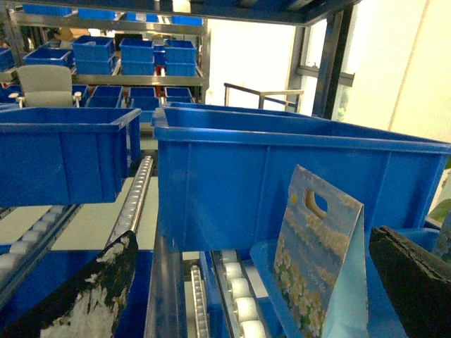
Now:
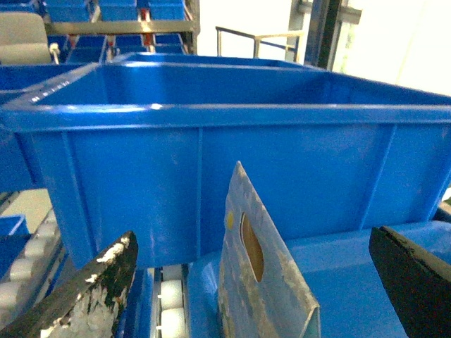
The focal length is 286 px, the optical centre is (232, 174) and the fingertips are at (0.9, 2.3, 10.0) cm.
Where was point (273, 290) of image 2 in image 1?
[335, 214]
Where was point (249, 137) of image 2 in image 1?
[297, 154]
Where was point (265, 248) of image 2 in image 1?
[328, 197]
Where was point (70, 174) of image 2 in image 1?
[185, 171]
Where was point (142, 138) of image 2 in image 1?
[233, 150]
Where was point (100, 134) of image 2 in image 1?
[208, 145]
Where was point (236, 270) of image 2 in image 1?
[302, 223]
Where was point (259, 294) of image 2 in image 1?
[324, 224]
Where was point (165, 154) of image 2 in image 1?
[245, 161]
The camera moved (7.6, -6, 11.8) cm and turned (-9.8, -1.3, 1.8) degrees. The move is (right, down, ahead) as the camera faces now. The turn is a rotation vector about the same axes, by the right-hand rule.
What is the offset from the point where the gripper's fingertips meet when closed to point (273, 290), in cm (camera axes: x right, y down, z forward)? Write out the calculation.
Same point in image 1: (335, 214)
Lens distortion: small
Without the rotation = (335, 214) rotated by (9.8, 1.3, -1.8) degrees = (342, 162)
Disparity in y = 162 - 290 = -128 px
Pixels from centre = 162 - 174 = -12 px
Depth = (focal length * move down - pixels from centre * move ahead) / disparity = (286 * (-6) - (-12) * 11.8) / (-128) = (-1716 - (-141.6)) / (-128) = -1574.4 / (-128) = 12.3 cm
Right of the camera = (x - centre x) * depth / focal length = (273 - 232) * 12.3 / 286 = 1.8 cm
Down from the camera = (y - centre y) * depth / focal length = (290 - 174) * 12.3 / 286 = 5.0 cm
Offset = (right, down, depth) - fingertips = (1.8, 5.0, 12.3) - (0.9, 2.3, 10.0) = (0.9, 2.7, 2.3) cm
Is that point where the fingertips would close? no
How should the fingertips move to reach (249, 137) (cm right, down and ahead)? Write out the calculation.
Same point in image 1: (297, 154)
Lens distortion: small
Without the rotation = (297, 154) rotated by (9.8, 1.3, -1.8) degrees = (304, 101)
Disparity in x = 304 - 249 = 55 px
Pixels from centre = 304 - 232 = 72 px
Depth = (focal length * move right - pixels from centre * move ahead) / disparity = (286 * 7.6 - 72 * 11.8) / 55 = (2173.6 - 849.6) / 55 = 1324 / 55 = 24.1 cm
Right of the camera = (x - centre x) * depth / focal length = (249 - 232) * 24.1 / 286 = 1.4 cm
Down from the camera = (y - centre y) * depth / focal length = (137 - 174) * 24.1 / 286 = -3.1 cm
Offset = (right, down, depth) - fingertips = (1.4, -3.1, 24.1) - (0.9, 2.3, 10.0) = (0.5, -5.4, 14.1) cm
Is that point where the fingertips would close? no
